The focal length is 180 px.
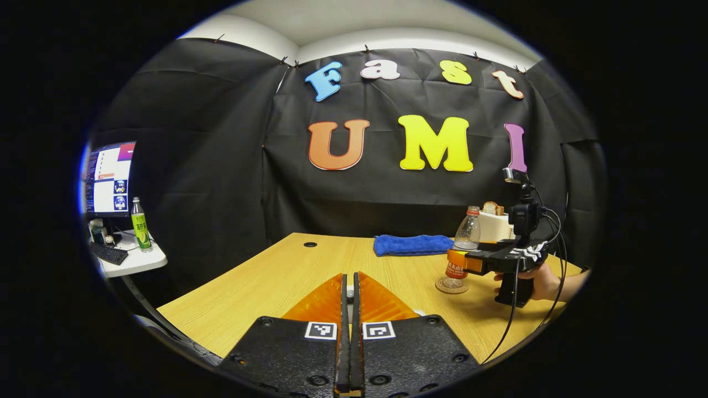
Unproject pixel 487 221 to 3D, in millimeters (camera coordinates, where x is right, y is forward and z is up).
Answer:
(510, 522, -82)

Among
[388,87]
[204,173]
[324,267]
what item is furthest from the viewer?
[388,87]

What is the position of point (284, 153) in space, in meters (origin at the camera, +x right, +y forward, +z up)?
(-0.359, 0.849, 0.291)

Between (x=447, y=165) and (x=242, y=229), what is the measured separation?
101.8cm

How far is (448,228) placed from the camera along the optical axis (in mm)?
696

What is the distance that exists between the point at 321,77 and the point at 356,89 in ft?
0.925

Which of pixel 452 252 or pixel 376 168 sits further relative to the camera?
pixel 376 168

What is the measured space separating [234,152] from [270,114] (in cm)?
37.9

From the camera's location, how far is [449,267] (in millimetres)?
346

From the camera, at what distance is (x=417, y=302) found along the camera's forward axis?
286mm

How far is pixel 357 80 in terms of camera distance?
0.798 metres

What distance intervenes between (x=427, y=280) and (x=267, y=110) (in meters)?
1.192

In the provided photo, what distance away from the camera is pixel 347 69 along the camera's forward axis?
0.803 metres

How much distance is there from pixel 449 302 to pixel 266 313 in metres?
0.353

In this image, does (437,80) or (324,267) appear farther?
(437,80)

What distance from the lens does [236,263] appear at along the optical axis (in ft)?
2.277

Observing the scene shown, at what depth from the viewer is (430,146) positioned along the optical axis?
69.7cm

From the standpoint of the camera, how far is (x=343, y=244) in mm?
671

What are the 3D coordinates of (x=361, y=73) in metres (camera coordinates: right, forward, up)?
(0.054, 0.781, 0.874)

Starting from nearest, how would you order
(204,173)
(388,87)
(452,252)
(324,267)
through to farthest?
1. (452,252)
2. (324,267)
3. (204,173)
4. (388,87)

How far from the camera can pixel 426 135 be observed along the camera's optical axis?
0.701 m

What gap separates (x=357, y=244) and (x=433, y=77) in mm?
1067

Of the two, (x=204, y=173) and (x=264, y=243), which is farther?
(x=264, y=243)
